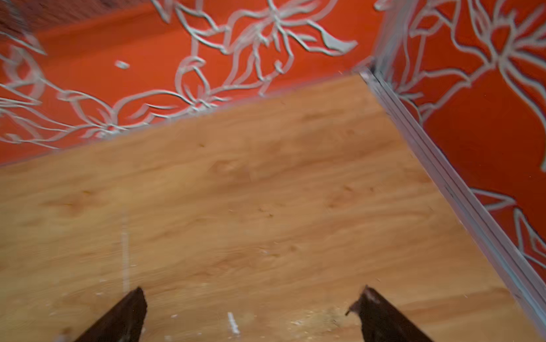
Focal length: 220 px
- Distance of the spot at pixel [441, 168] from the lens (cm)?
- approx. 46.6 centimeters
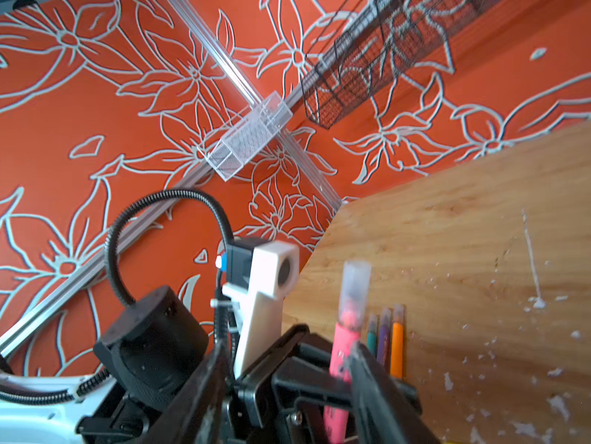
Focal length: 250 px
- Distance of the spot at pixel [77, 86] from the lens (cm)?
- approx. 58.2 centimeters
